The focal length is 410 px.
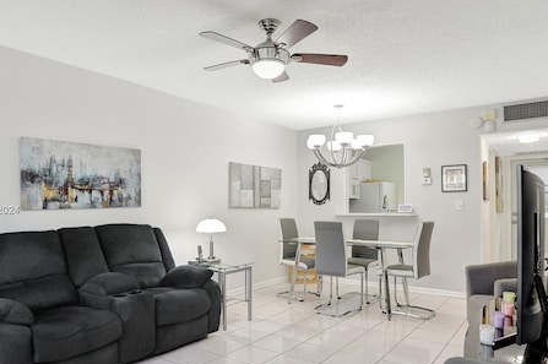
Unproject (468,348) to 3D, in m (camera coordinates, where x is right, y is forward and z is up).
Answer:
(0.81, 1.69, -0.70)

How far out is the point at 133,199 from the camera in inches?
166

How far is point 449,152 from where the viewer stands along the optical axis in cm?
565

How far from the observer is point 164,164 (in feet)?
15.2

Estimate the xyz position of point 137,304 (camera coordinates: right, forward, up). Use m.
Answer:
(-1.05, 3.02, -0.95)

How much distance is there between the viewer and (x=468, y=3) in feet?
9.13

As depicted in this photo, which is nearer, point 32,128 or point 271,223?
point 32,128

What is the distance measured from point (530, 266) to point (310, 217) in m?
5.36

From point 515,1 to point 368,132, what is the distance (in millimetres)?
3543

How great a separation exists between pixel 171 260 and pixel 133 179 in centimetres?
95

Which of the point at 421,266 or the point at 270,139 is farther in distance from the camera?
the point at 270,139

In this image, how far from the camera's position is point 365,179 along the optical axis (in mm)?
7787

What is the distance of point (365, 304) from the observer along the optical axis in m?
5.04

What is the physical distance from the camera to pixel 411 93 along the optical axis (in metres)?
4.86

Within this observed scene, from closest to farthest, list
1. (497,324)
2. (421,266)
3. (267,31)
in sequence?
(497,324)
(267,31)
(421,266)

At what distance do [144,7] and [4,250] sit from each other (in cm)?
202

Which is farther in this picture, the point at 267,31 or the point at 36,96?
the point at 36,96

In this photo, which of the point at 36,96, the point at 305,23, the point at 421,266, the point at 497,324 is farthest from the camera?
the point at 421,266

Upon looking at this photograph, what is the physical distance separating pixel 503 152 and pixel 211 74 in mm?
5538

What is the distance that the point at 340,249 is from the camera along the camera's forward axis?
4630 mm

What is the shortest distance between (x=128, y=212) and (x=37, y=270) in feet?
4.09

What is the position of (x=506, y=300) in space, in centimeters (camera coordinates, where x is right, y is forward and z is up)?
(125, 220, -64)

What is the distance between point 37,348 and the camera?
237 cm
